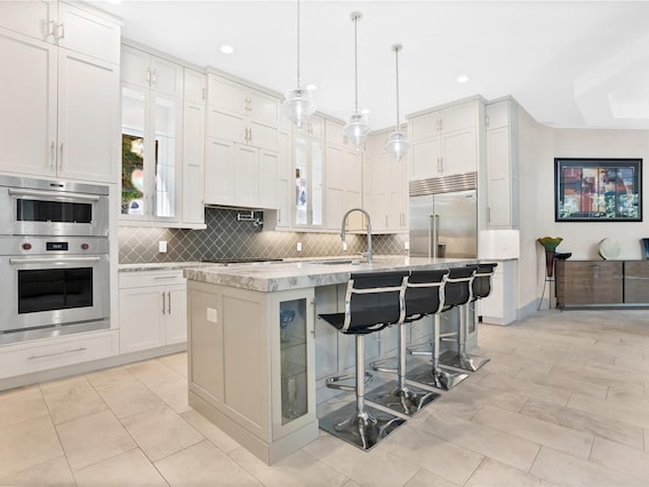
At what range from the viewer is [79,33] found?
3.09 meters

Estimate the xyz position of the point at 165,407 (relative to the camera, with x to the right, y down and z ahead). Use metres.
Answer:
(-1.05, 1.08, 2.45)

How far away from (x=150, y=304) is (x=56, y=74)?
2037mm

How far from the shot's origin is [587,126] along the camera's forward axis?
617 cm

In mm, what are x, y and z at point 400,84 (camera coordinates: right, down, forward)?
(930, -1948, 4470)

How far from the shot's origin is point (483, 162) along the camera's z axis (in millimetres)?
4900

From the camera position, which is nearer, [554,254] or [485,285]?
[485,285]

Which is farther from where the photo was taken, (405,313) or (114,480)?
(405,313)

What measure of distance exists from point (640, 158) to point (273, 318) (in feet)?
24.2

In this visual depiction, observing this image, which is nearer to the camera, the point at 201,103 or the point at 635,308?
the point at 201,103

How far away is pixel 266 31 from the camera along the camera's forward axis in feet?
11.3

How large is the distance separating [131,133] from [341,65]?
229 cm

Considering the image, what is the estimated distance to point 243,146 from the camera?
4.46 metres

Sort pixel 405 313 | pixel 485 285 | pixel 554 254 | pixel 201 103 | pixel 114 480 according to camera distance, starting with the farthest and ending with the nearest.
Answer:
pixel 554 254 > pixel 201 103 > pixel 485 285 > pixel 405 313 > pixel 114 480

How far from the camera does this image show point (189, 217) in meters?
4.01

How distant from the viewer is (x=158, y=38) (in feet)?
11.7

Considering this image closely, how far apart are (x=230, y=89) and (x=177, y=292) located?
2.40m

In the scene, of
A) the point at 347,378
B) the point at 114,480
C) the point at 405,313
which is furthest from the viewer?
the point at 347,378

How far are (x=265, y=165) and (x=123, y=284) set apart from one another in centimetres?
220

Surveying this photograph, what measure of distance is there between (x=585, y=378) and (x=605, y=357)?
805 mm

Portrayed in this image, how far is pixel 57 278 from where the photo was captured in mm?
2945

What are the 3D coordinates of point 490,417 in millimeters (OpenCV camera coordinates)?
(1018, 1067, 2225)

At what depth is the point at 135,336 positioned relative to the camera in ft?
11.1
